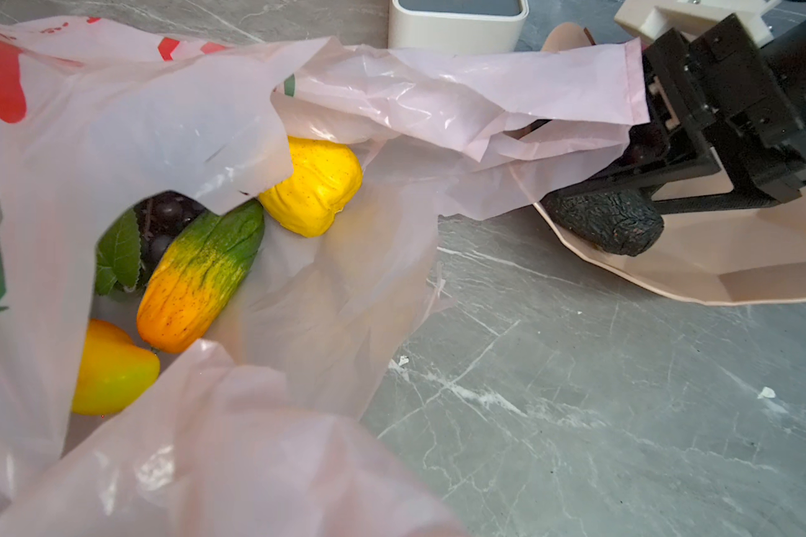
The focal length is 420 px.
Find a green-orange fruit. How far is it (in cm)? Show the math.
Pixel: (201, 271)
Edge pixels: (168, 249), (233, 293)
Span in pixels = sqrt((233 - 168)^2 + (293 - 249)^2) = 78 px
True span ≈ 4.8 cm
Depth = focal length * true span / span in pixels = 420 * 4.8 / 78 = 25.8 cm
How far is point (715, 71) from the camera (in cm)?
21.2
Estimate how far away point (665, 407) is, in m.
0.279
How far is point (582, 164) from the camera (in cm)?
26.0
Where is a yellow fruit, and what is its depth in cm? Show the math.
Pixel: (305, 201)
Edge pixels: (289, 229), (334, 143)
Span in pixels = sqrt((334 - 289)^2 + (229 - 143)^2) = 97 px
True span ≈ 6.4 cm
Depth = focal length * true span / span in pixels = 420 * 6.4 / 97 = 27.7 cm
